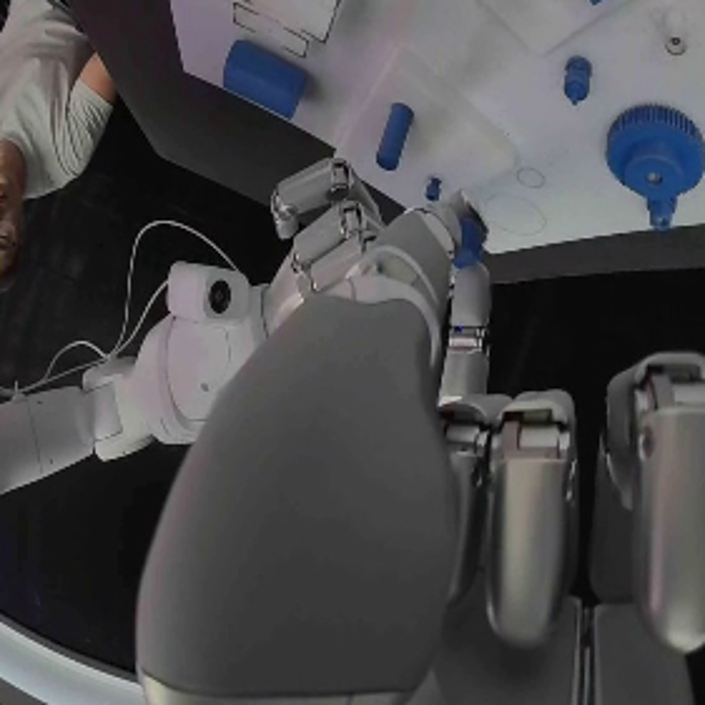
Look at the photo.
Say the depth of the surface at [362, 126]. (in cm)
Approximately 24.5 centimetres
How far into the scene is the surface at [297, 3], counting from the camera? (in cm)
Approximately 14.8 centimetres
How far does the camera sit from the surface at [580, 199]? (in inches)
Approximately 8.4 inches
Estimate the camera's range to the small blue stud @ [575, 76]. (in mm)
Approximately 121 millimetres
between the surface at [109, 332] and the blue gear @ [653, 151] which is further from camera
The surface at [109, 332]
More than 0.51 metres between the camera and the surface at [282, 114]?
No
